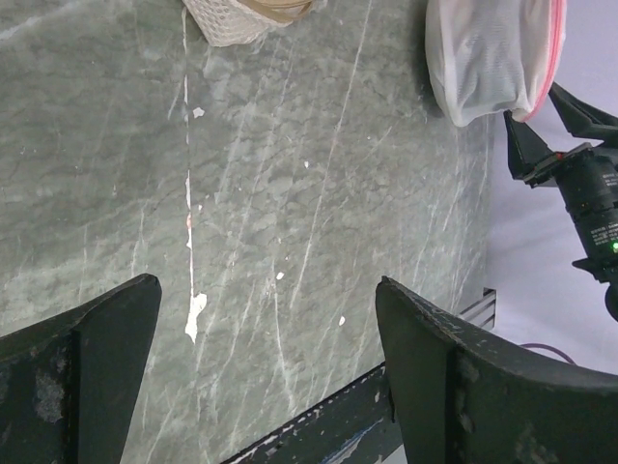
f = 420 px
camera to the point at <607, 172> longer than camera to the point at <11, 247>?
yes

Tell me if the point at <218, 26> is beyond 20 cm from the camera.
yes

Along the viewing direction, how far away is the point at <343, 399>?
42.6 cm

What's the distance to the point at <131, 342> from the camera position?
11.9 cm

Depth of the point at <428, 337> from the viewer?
9.6 cm

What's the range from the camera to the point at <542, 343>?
75.4 cm

